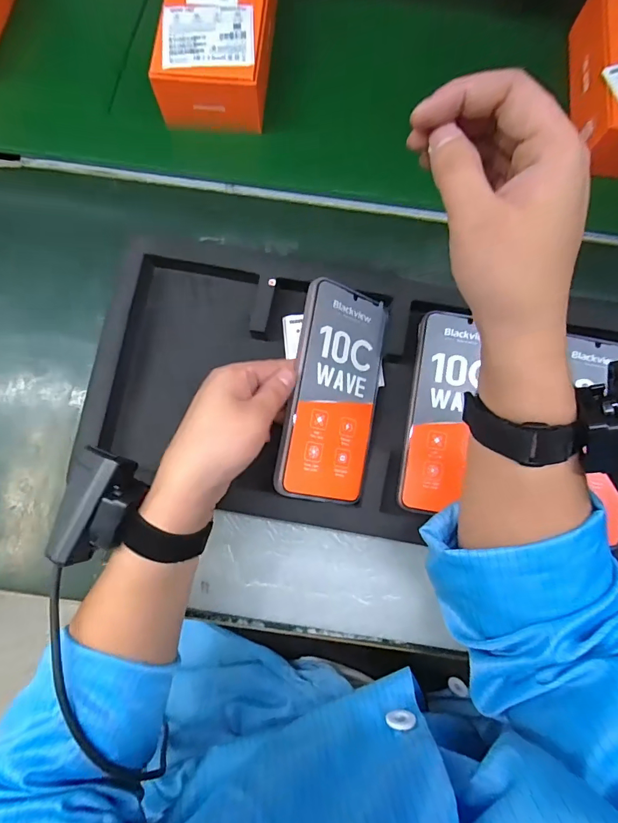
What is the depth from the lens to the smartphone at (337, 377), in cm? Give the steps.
Edges: (351, 289), (313, 500)
Real span across the line of sight ≈ 17.3 cm
Span in the image = √((351 − 313)² + (500 − 289)²) = 214 px
Focal length ≈ 430 px
Distance = focal length × real span / span in the image = 430 × 17.3 / 214 = 34.8 cm
